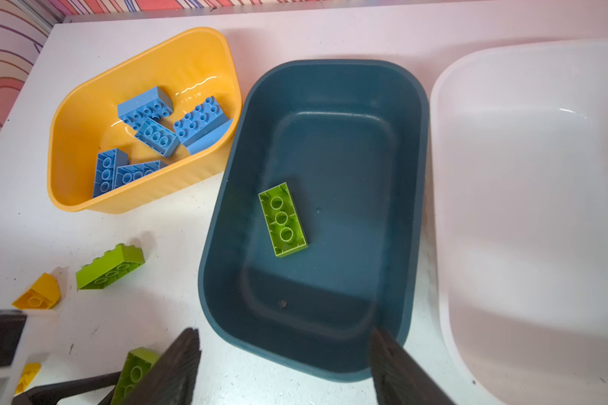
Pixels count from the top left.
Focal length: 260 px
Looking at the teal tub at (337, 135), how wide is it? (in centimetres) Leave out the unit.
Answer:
16.6
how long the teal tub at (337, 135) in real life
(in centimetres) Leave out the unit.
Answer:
24.7
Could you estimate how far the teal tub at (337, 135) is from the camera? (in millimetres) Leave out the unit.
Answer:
286
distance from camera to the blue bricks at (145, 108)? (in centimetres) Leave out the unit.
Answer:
33.7
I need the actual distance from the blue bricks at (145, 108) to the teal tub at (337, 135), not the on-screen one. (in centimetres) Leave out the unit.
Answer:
25.0
